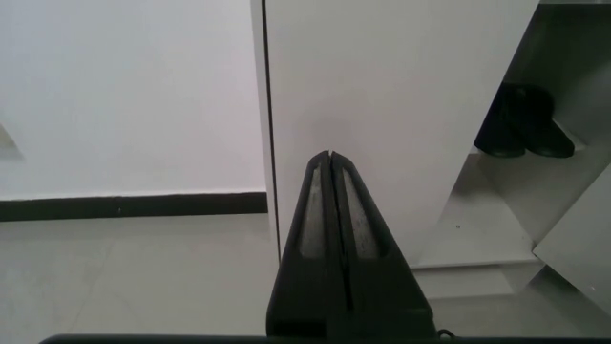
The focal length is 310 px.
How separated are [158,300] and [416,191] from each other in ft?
1.76

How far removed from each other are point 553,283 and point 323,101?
2.324ft

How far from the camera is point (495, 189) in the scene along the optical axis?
0.67 m

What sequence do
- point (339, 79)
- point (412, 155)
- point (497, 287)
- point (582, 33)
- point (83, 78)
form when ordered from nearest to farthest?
point (339, 79) < point (412, 155) < point (582, 33) < point (83, 78) < point (497, 287)

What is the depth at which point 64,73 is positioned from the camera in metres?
0.53

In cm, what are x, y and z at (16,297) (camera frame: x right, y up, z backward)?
(-57.3, -24.3, -62.3)

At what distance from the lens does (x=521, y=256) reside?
1.796ft

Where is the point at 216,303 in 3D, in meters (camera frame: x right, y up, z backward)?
(-0.174, -0.252, -0.619)

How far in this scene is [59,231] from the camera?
2.411 ft

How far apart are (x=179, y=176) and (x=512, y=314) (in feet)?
2.46

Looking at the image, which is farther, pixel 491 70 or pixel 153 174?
pixel 153 174

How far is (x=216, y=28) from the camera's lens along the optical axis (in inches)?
19.55

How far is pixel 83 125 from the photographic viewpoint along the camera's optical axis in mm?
602

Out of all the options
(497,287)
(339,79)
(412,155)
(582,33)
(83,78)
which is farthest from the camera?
(497,287)

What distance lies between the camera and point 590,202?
0.45 m

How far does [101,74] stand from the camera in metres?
0.54

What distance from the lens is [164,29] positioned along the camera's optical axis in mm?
494

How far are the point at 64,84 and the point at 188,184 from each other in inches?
11.57

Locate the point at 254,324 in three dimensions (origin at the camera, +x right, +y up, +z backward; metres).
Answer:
(-0.094, -0.281, -0.591)

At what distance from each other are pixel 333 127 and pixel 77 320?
625 mm

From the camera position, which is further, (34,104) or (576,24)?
(34,104)

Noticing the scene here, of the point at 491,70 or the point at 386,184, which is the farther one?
the point at 386,184

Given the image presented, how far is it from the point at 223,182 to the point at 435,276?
497 millimetres
